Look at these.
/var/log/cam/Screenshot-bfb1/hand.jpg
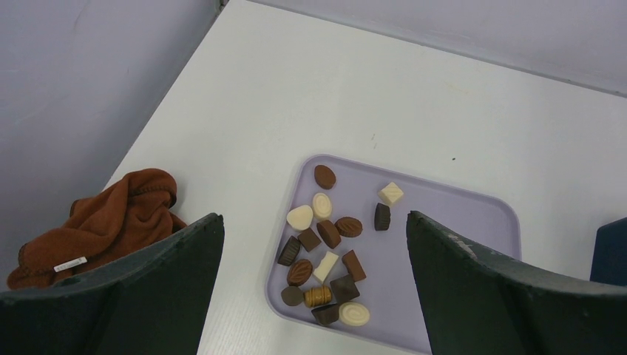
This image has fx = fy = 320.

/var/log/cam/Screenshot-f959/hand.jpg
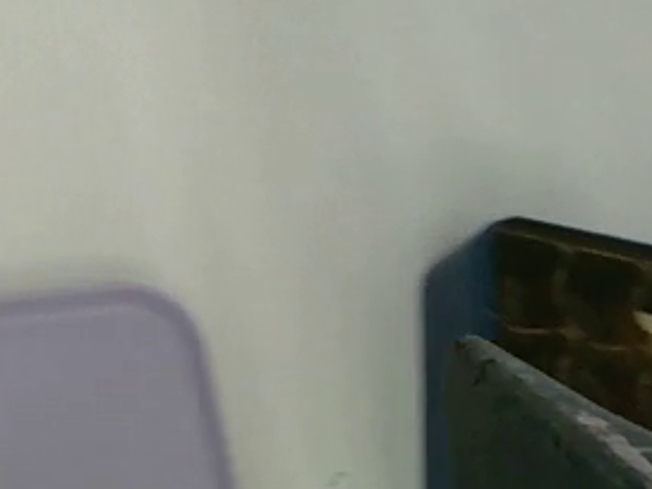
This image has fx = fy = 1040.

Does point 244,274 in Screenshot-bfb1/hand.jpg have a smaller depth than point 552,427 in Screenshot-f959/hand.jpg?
Nope.
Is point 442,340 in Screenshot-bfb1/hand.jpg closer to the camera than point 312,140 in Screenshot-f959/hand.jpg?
Yep.
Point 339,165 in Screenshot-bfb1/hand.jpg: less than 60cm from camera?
Yep.
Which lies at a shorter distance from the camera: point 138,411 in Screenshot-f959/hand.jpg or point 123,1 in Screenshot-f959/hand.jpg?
point 138,411 in Screenshot-f959/hand.jpg
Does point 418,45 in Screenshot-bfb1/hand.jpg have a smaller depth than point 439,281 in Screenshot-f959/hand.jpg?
Nope.
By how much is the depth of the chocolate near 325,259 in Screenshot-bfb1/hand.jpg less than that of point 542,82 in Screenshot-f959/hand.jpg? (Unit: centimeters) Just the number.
24.1
